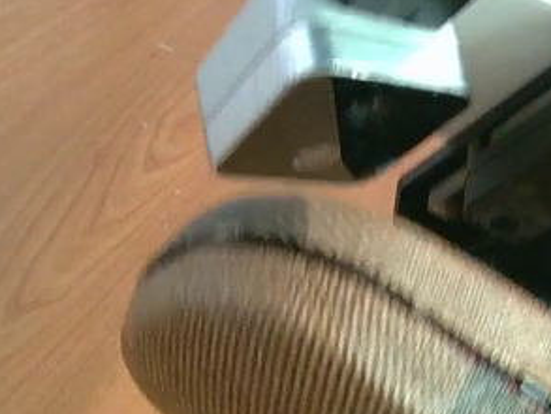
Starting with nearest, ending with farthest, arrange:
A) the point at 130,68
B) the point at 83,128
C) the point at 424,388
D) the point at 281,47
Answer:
the point at 424,388 → the point at 281,47 → the point at 83,128 → the point at 130,68

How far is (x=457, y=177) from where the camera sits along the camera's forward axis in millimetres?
182

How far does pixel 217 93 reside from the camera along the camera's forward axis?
146 mm

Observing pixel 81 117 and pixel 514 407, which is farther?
pixel 81 117

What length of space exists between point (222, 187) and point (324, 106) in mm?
367

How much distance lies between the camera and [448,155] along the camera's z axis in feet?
0.60

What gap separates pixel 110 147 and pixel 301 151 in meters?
0.37

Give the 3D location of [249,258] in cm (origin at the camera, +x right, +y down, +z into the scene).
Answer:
(-0.3, 0.6, 9.0)

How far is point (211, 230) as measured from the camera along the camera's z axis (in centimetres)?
9.6

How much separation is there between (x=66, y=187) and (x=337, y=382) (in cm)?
39.8

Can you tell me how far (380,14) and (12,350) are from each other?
0.963ft

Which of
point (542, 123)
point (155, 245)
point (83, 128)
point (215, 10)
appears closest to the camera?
point (542, 123)

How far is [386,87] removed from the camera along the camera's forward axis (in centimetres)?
13.6

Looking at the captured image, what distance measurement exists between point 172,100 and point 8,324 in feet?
0.77

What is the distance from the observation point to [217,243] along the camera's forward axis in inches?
3.69

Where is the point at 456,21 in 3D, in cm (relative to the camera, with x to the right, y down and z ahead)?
(3.6, -3.7, 14.6)

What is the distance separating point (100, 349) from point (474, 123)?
261 millimetres

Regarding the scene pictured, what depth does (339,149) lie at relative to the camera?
0.495 ft

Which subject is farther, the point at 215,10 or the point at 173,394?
the point at 215,10

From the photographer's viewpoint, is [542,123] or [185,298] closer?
[185,298]

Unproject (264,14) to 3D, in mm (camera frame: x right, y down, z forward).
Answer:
(-2, -34, 133)

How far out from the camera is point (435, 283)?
0.291 feet

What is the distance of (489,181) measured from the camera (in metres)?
0.16
